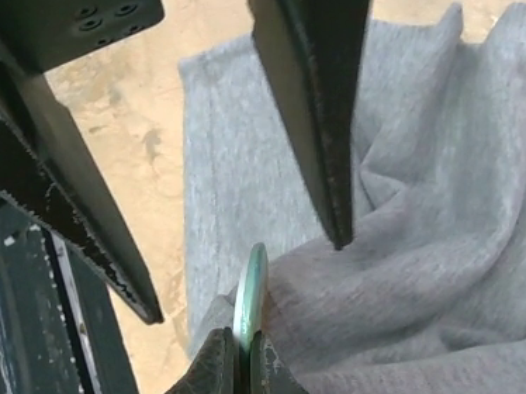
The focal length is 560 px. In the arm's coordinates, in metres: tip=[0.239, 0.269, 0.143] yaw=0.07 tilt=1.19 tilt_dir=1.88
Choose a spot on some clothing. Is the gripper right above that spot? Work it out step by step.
Clothing: at (522, 158)
Going straight down, the gripper lands at: (317, 357)
Error right in the image ≈ 0.068 m
Error up in the image ≈ 0.085 m
Image right, in the arm's axes = (cos(yaw), sin(yaw)) = (cos(0.07), sin(0.07)) = (0.998, 0.070)
Image up, in the arm's axes = (-sin(yaw), cos(yaw)) = (-0.070, 0.998)
Move = error right × image right + error up × image up = 0.068 × (0.998, 0.070) + 0.085 × (-0.070, 0.998) = (0.062, 0.090) m
Goal = tip + move = (0.239, 0.269) + (0.062, 0.090) = (0.301, 0.359) m
Length of the move = √(0.062² + 0.090²) = 0.109 m
Lined up (within 0.02 m)? 0.109 ≥ 0.02, so no
